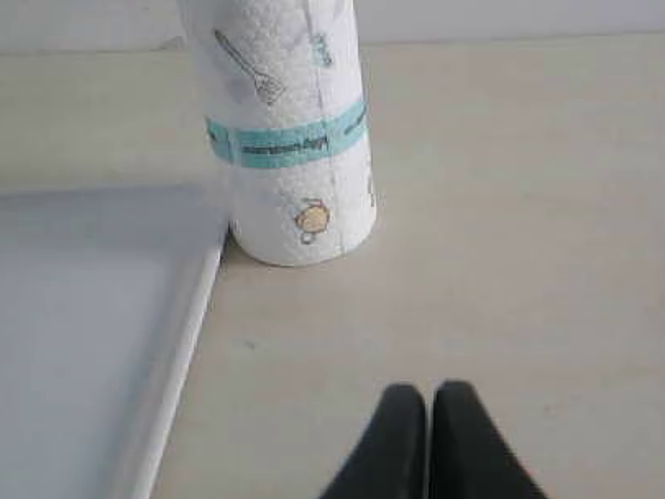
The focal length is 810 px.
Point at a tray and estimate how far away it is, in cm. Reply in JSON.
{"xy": [28, 391], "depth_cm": 35.8}
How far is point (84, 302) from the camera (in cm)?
40.5
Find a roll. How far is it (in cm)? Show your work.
Location: (278, 63)
Edges: (198, 69), (358, 49)
Apparent size = sqrt((358 - 198)**2 + (69 - 49)**2) = 161 px
Actual size ~ 7.5 cm
Distance = focal length * actual size / apparent size = 810 * 7.5 / 161 = 37.7 cm
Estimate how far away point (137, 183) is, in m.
0.496
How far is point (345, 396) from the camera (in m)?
0.346
